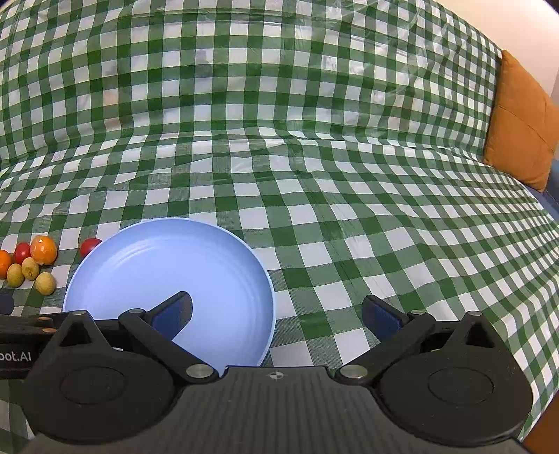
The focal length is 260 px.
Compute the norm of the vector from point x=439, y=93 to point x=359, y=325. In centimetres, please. About 62.0 cm apart.
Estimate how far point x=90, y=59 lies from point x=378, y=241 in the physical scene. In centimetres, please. About 56.9 cm, straight-line.
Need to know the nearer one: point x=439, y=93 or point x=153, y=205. That would be point x=153, y=205.
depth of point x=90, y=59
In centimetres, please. I'd estimate 30.0 cm.
